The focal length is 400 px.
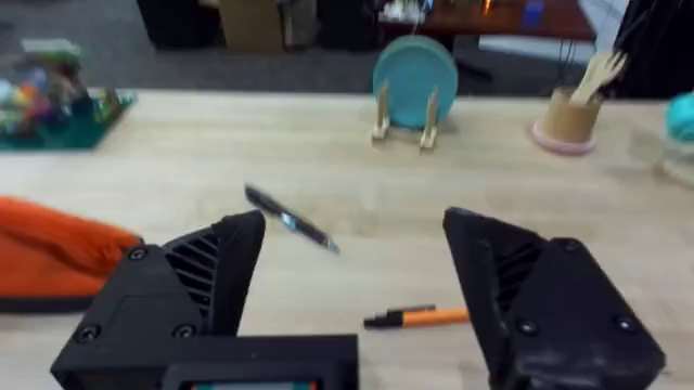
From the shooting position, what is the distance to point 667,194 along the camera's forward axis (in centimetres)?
46.1

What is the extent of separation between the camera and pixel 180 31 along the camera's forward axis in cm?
311.3

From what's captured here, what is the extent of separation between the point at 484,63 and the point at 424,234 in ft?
9.159

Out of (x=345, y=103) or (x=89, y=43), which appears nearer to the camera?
(x=345, y=103)

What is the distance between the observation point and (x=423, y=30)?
128.6cm

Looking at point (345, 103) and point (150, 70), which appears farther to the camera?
point (150, 70)

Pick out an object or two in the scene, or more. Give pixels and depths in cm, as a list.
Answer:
- orange pen [418,317]: 33.4 cm

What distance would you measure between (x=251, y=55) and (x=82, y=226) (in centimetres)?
304.5

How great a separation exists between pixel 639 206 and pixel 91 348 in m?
0.521

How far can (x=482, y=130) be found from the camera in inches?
22.52

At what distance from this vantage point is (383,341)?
1.074 feet

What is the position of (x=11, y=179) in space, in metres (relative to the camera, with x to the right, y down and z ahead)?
(-0.426, -0.012, 0.496)

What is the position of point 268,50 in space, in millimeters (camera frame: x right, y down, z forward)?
(-667, -1111, 3170)

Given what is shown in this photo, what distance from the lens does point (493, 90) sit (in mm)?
2552

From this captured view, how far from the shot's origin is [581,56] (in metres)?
2.766

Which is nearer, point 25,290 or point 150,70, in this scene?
point 25,290

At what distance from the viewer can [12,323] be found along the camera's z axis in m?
0.343

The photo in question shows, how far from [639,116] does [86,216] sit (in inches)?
29.98
